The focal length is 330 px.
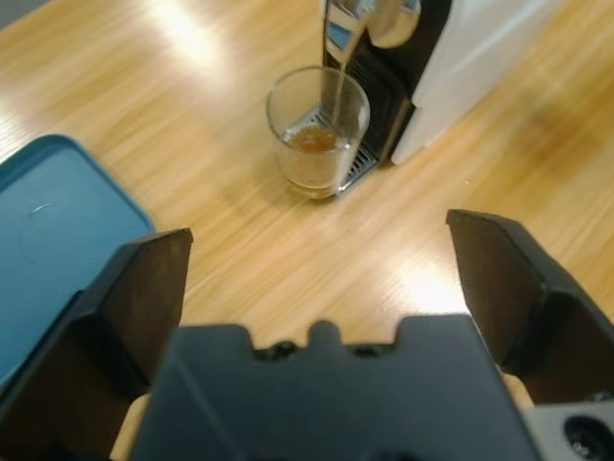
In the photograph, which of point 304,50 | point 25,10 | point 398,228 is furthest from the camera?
point 25,10

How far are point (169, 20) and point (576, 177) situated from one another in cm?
48.3

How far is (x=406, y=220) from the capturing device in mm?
332

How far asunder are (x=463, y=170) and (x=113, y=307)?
0.355 metres

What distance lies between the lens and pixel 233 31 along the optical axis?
1.299ft

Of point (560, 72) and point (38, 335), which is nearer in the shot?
point (38, 335)

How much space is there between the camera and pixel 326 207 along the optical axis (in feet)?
1.096

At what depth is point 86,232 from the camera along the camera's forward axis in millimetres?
316

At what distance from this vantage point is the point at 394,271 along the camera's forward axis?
316 mm

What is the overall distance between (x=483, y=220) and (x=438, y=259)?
0.780 feet

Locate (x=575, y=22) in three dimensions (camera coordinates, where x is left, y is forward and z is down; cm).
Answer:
(-33.9, 42.0, -26.2)

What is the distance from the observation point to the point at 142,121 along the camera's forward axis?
0.357m

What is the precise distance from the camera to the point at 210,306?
11.85 inches

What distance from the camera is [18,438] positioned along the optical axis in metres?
0.053

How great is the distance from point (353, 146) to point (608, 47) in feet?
1.362

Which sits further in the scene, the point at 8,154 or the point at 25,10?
the point at 25,10

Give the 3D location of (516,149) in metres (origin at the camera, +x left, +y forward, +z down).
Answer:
(-0.226, 0.361, -0.087)

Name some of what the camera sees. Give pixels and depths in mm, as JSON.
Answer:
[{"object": "little coffee", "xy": [313, 138], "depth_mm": 306}]
